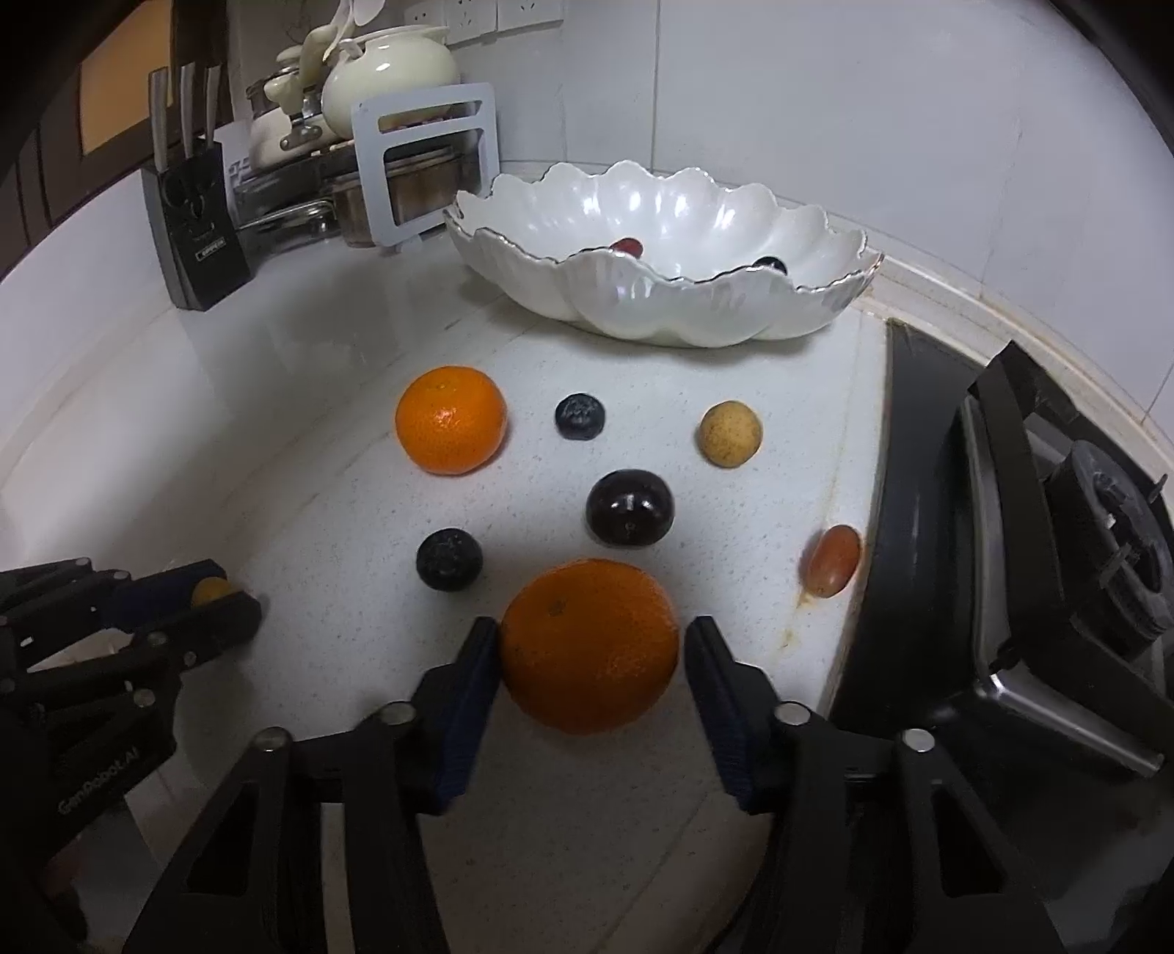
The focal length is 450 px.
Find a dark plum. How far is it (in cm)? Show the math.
Location: (629, 508)
Opposite edges: (585, 508), (674, 508)
Span in the image = 674 - 585 = 89 px
Actual span: about 2.9 cm
Depth = focal length * actual span / span in the image = 450 * 2.9 / 89 = 14.7 cm
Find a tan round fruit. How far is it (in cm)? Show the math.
Location: (731, 435)
Opposite edges: (706, 411), (752, 457)
Span in the image = sqrt((752 - 706)^2 + (457 - 411)^2) = 65 px
Actual span: about 2.6 cm
Depth = focal length * actual span / span in the image = 450 * 2.6 / 65 = 18.0 cm
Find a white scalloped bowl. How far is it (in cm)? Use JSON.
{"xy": [661, 309], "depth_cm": 18.4}
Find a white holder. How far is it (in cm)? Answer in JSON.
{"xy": [419, 169], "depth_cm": 34.4}
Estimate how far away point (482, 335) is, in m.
0.253
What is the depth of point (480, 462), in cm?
17.3
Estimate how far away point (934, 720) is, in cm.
10.7
